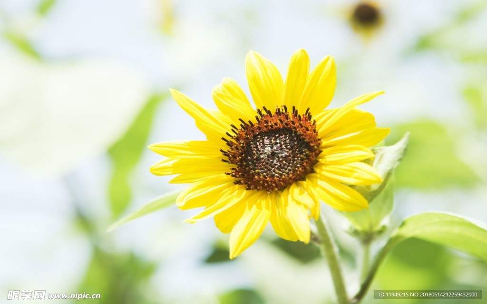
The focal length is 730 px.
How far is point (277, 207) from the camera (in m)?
0.280
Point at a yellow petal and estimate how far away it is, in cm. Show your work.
Position in the image: (188, 166)
Edge pixels: (150, 167), (227, 164)
Span in the image = sqrt((227 - 150)^2 + (167 - 164)^2) = 77 px
Real span: about 3.1 cm
Depth = focal length * real span / span in the image = 730 * 3.1 / 77 = 29.4 cm
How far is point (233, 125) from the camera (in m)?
0.300
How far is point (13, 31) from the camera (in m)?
0.458
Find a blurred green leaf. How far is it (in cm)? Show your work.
Position in the image: (129, 156)
Edge pixels: (114, 217), (153, 96)
Span in the image = sqrt((153 - 114)^2 + (217 - 96)^2) = 127 px
Real span: about 8.2 cm
Depth = focal length * real span / span in the image = 730 * 8.2 / 127 = 47.1 cm
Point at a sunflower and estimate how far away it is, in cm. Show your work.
Position in the image: (273, 153)
Edge pixels: (170, 182), (372, 118)
Span in the image = sqrt((372 - 170)^2 + (182 - 118)^2) = 212 px
Real span: about 8.5 cm
Depth = focal length * real span / span in the image = 730 * 8.5 / 212 = 29.3 cm
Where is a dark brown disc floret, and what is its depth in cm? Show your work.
Position in the image: (272, 149)
Edge pixels: (226, 173), (317, 132)
Span in the image = sqrt((317 - 226)^2 + (173 - 132)^2) = 100 px
Real span: about 4.1 cm
Depth = focal length * real span / span in the image = 730 * 4.1 / 100 = 29.9 cm
